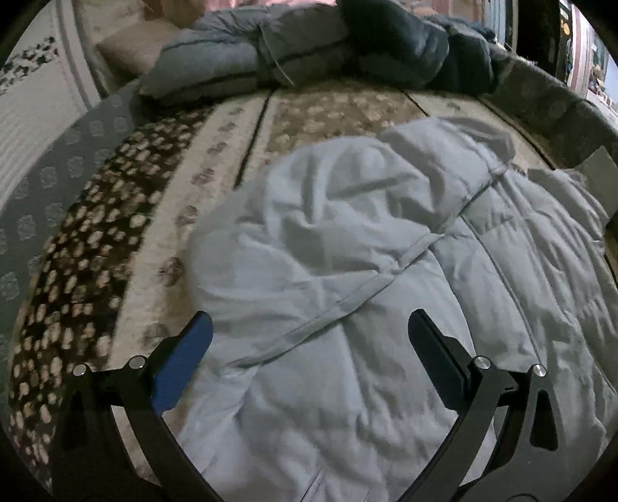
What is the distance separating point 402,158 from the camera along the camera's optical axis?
0.731 ft

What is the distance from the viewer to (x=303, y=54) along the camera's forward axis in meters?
0.60

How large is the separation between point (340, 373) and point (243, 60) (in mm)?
883

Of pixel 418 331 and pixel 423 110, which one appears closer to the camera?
pixel 418 331

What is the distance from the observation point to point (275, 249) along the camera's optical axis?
202 millimetres

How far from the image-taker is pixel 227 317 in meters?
0.17

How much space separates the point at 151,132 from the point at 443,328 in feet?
3.04

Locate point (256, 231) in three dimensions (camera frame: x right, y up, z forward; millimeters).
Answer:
(-49, 15, 216)

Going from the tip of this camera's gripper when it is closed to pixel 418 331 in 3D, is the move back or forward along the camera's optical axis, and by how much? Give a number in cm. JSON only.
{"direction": "back", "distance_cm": 3.2}

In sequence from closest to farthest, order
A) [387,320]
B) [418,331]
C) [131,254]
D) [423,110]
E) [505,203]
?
[418,331], [387,320], [505,203], [131,254], [423,110]

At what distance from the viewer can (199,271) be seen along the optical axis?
21.6cm

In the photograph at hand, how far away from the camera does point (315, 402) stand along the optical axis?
0.15 metres

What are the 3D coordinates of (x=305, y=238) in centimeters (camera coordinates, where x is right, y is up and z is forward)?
(-0.3, 0.7, 19.8)

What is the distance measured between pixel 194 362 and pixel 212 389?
0.10 meters

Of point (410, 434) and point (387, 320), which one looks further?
point (387, 320)

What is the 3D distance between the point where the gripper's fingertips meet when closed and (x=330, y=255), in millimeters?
65

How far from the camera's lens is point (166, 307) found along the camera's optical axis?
0.26 metres

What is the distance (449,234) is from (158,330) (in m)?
0.35

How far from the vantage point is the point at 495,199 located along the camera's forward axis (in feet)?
0.70

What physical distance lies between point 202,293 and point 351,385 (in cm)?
14.9

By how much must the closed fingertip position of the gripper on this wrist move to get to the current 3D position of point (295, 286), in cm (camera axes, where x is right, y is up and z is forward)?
(-1.0, 0.4, 5.2)

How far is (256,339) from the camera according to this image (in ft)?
0.53

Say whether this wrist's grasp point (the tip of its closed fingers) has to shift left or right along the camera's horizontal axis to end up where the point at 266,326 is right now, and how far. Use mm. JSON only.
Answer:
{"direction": "left", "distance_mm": 30}

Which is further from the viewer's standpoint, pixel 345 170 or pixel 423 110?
pixel 423 110

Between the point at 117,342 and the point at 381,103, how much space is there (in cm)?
72.9

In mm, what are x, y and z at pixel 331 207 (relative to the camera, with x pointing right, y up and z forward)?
(20, 36, 210)

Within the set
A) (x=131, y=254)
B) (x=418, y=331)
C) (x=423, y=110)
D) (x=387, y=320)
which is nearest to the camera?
(x=418, y=331)
